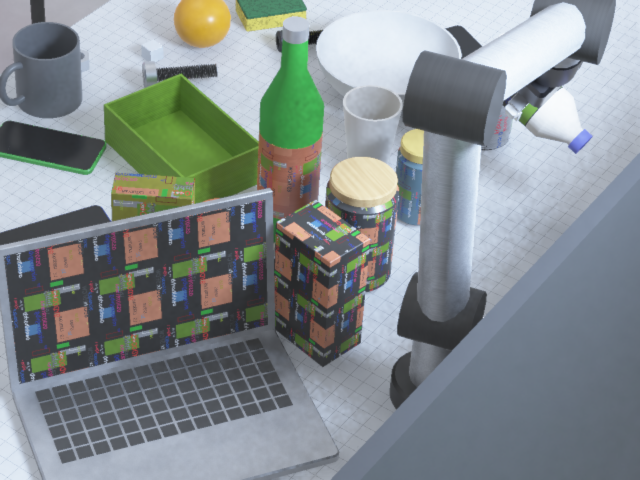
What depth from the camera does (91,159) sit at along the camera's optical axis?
2293mm

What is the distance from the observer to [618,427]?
219.9 centimetres

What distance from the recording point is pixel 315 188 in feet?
7.105

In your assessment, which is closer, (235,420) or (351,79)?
(235,420)

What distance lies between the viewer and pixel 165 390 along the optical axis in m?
1.987

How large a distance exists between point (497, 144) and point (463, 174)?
65.6 cm

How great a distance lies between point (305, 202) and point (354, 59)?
381 mm

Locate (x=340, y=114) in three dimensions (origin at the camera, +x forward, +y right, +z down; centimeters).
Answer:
(240.4, 2.8, -16.9)

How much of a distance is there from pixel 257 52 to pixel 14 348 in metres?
0.716

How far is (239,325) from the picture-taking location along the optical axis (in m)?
2.048

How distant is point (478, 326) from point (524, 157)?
2.450 ft

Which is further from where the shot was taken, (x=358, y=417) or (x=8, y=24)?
(x=8, y=24)

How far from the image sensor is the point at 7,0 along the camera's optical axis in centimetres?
376.2

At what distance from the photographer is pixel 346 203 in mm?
2052

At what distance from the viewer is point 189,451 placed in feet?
6.309

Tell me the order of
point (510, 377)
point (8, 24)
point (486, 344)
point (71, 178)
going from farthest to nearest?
point (8, 24) > point (71, 178) > point (510, 377) > point (486, 344)

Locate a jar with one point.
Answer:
(367, 209)

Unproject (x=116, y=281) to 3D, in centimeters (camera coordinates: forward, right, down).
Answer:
(194.9, -22.2, 4.5)

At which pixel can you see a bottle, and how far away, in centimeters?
[291, 128], 208.1 centimeters
